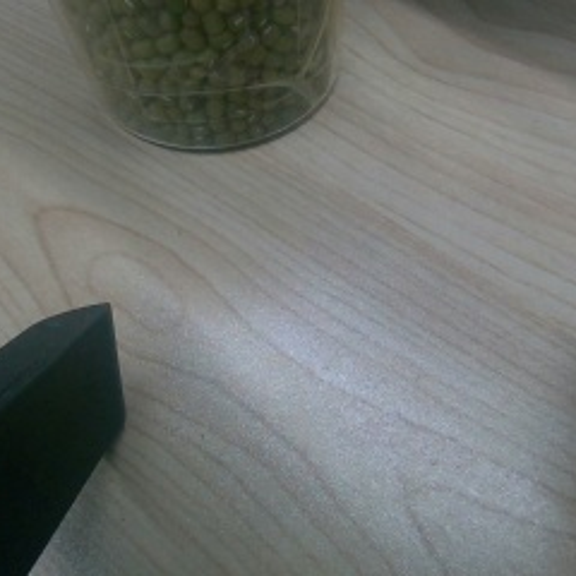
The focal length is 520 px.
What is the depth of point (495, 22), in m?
0.153
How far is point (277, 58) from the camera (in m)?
0.119
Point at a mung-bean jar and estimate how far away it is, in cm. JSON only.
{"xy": [202, 66], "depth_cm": 11.3}
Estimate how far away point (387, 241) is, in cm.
11.9
